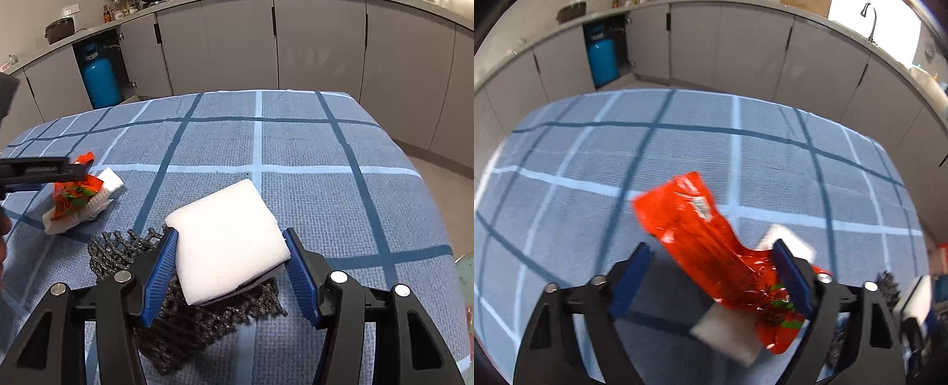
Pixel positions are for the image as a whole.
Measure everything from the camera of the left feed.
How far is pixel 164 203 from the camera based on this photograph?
0.215 metres

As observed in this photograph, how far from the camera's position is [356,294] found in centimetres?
6.6

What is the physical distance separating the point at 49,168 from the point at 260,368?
21.9 centimetres

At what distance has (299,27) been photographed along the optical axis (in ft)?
2.674

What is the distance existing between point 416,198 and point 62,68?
1.814 metres

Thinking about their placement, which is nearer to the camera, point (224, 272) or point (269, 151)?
point (224, 272)

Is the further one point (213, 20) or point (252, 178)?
point (213, 20)

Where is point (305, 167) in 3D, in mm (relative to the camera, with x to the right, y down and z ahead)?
(72, -25, 231)

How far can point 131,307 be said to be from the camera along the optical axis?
6.4 centimetres

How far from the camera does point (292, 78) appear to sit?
1.026 meters

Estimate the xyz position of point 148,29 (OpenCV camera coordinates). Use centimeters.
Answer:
(-59.7, -109.4, 118.7)

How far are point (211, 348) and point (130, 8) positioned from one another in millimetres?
2244

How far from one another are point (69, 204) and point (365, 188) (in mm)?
289

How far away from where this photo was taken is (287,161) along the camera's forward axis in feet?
0.784

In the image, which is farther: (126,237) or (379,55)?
(379,55)

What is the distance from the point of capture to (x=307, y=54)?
0.891 m

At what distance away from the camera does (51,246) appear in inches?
7.09
